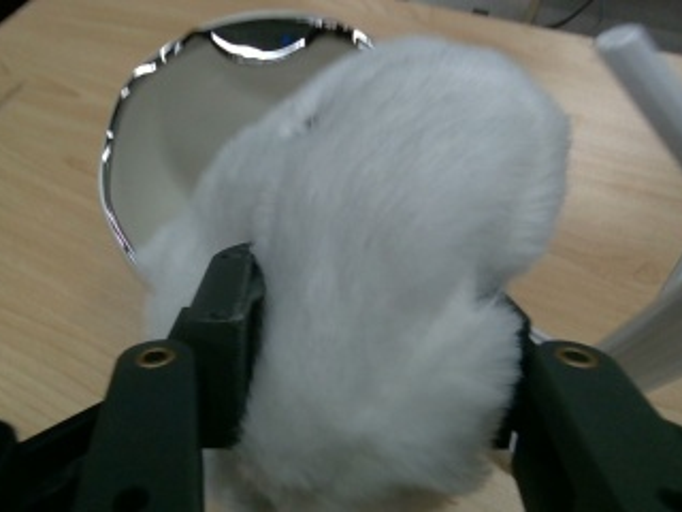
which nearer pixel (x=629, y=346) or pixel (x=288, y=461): pixel (x=288, y=461)
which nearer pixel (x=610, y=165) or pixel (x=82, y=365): pixel (x=82, y=365)
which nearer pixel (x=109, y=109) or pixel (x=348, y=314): pixel (x=348, y=314)
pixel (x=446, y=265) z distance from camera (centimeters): 7.5
